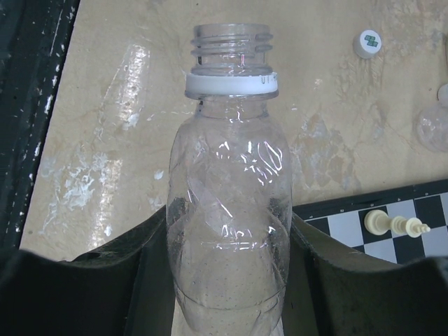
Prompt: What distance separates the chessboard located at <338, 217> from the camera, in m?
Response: Its depth is about 0.281 m.

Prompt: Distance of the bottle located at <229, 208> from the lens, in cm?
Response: Close to 8.4 cm.

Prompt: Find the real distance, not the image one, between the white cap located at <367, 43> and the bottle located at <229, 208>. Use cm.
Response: The distance is about 32.7 cm.

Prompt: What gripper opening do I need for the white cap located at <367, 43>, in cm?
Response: The white cap located at <367, 43>: about 3.3 cm.

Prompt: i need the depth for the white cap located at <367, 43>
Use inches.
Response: About 12.5 in.

